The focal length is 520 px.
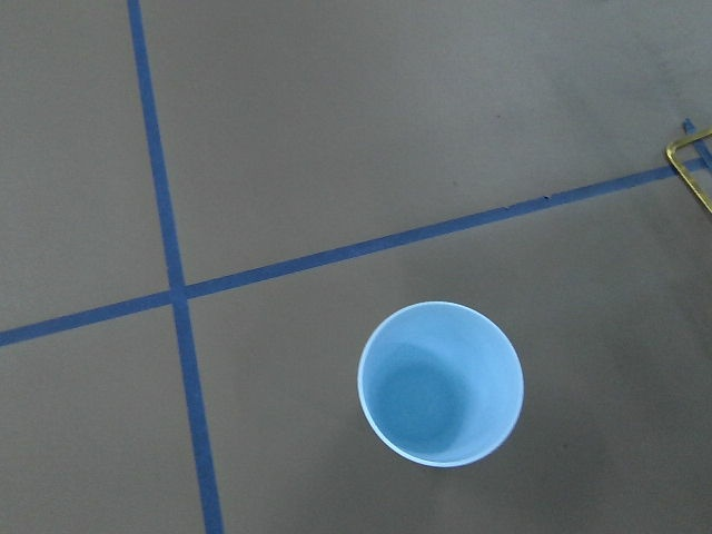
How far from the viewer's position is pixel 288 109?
40.0cm

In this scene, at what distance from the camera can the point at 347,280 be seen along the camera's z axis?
1.141ft

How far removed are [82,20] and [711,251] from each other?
1.710ft

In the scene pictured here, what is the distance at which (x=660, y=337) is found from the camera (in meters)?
0.339

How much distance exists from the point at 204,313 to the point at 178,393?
0.052 meters

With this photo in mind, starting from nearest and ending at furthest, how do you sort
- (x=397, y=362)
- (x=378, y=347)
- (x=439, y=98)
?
(x=378, y=347) < (x=397, y=362) < (x=439, y=98)

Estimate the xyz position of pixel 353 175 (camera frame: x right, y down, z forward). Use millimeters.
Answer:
(-2, -69, 379)

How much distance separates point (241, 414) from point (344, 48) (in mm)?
298

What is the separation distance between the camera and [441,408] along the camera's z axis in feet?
1.018

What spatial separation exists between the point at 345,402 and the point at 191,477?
0.323ft

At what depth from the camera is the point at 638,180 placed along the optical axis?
38.4 cm

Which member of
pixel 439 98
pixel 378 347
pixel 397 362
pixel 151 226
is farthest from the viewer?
pixel 439 98

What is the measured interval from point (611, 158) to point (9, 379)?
1.445 ft

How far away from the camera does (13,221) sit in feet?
1.175

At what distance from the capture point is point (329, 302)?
0.342m

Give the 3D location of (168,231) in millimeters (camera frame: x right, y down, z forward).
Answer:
(-130, -26, 358)

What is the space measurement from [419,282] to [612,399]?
0.141m

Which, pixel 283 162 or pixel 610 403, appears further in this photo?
pixel 283 162

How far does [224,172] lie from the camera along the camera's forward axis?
0.377 metres

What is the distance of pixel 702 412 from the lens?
0.322 metres

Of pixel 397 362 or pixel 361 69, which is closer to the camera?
pixel 397 362

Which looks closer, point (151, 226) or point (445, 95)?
point (151, 226)

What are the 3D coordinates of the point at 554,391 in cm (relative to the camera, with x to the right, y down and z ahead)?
(12.5, 7.7, 32.5)
